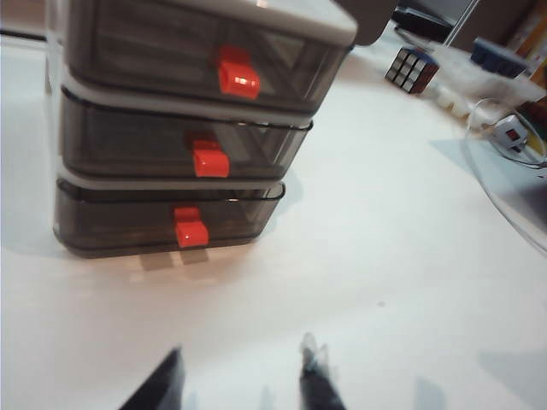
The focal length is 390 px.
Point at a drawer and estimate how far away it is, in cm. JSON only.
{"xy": [184, 120], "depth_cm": 19.3}
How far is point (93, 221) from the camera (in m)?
0.210
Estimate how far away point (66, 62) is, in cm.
15.8
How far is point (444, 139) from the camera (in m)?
0.598
